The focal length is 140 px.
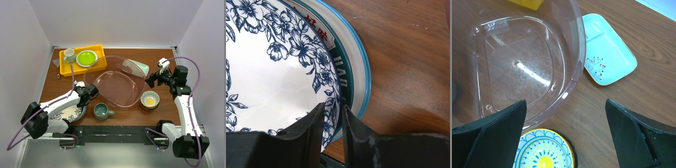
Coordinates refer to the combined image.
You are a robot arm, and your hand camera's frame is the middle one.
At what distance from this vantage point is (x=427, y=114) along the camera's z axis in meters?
0.177

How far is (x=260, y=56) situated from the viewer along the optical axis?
0.156 metres

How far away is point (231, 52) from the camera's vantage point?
15.7 centimetres

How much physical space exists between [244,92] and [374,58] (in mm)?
171

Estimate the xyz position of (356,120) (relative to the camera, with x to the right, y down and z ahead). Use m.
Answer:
(0.011, 0.025, 0.097)

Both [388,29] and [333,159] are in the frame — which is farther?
[333,159]

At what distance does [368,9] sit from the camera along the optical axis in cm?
15.4

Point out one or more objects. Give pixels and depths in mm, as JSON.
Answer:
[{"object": "teal-rimmed plate", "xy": [357, 70], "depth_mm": 149}]

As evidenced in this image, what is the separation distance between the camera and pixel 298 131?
0.077 meters

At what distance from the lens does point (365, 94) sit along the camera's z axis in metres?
0.161

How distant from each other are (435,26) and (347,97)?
0.121 meters

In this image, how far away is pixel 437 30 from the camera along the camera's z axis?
5.74 inches

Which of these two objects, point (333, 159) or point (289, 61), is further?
point (333, 159)

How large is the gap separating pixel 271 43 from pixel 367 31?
11.1 centimetres

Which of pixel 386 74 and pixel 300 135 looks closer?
pixel 300 135

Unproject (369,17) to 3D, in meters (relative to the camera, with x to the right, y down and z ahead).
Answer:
(0.034, -0.078, 0.157)

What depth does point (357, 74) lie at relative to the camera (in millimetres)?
151

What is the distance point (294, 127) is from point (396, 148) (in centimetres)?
6.7
